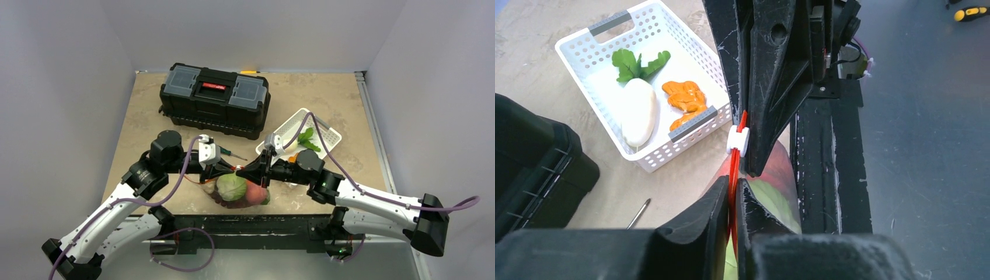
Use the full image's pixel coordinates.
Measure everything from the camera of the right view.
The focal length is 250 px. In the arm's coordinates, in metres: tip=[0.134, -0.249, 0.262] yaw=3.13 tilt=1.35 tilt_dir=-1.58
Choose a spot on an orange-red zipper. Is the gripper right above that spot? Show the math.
Orange-red zipper: at (733, 169)
Spot straight below the gripper: (732, 182)
Offset right in the picture ≈ 0.002 m
Offset up in the picture ≈ 0.000 m
Picture right, in the arm's axes = (cos(yaw), sin(yaw)) = (cos(3.13), sin(3.13)) = (-1.000, 0.012)
Picture up, in the arm's axes = (-sin(yaw), cos(yaw)) = (-0.012, -1.000)
Move = offset right × picture right + offset up × picture up = 0.002 × (-1.000, 0.012) + 0.000 × (-0.012, -1.000) = (-0.002, 0.000) m
New position = tip + move = (0.134, -0.249) + (-0.002, 0.000) = (0.132, -0.249) m
Length of the move = √((-0.002)² + 0.000²) = 0.002 m
Lined up (within 0.02 m)? 0.002 < 0.02, so yes
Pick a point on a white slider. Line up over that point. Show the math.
White slider: at (737, 140)
Spot straight below the gripper: (732, 182)
Offset right in the picture ≈ 0.004 m
Offset up in the picture ≈ 0.014 m
Picture right, in the arm's axes = (cos(yaw), sin(yaw)) = (cos(3.13), sin(3.13)) = (-1.000, 0.012)
Picture up, in the arm's axes = (-sin(yaw), cos(yaw)) = (-0.012, -1.000)
Move = offset right × picture right + offset up × picture up = 0.004 × (-1.000, 0.012) + 0.014 × (-0.012, -1.000) = (-0.004, -0.014) m
New position = tip + move = (0.134, -0.249) + (-0.004, -0.014) = (0.130, -0.263) m
Length of the move = √((-0.004)² + (-0.014)²) = 0.015 m
Lined up already (within 0.02 m)? 0.015 < 0.02, so yes
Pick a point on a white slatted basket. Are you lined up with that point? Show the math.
White slatted basket: at (652, 155)
Spot straight below the gripper: (732, 182)
Offset right in the picture ≈ -0.135 m
Offset up in the picture ≈ 0.113 m
Picture right, in the arm's axes = (cos(yaw), sin(yaw)) = (cos(3.13), sin(3.13)) = (-1.000, 0.012)
Picture up, in the arm's axes = (-sin(yaw), cos(yaw)) = (-0.012, -1.000)
Move = offset right × picture right + offset up × picture up = -0.135 × (-1.000, 0.012) + 0.113 × (-0.012, -1.000) = (0.134, -0.115) m
New position = tip + move = (0.134, -0.249) + (0.134, -0.115) = (0.268, -0.364) m
Length of the move = √(0.134² + (-0.115)²) = 0.177 m
Lined up (within 0.02 m)? 0.177 ≥ 0.02, so no
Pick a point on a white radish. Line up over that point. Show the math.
White radish: at (639, 110)
Spot straight below the gripper: (732, 182)
Offset right in the picture ≈ -0.172 m
Offset up in the picture ≈ 0.194 m
Picture right, in the arm's axes = (cos(yaw), sin(yaw)) = (cos(3.13), sin(3.13)) = (-1.000, 0.012)
Picture up, in the arm's axes = (-sin(yaw), cos(yaw)) = (-0.012, -1.000)
Move = offset right × picture right + offset up × picture up = -0.172 × (-1.000, 0.012) + 0.194 × (-0.012, -1.000) = (0.170, -0.196) m
New position = tip + move = (0.134, -0.249) + (0.170, -0.196) = (0.304, -0.445) m
Length of the move = √(0.170² + (-0.196)²) = 0.259 m
Lined up already (within 0.02 m)? 0.259 ≥ 0.02, so no
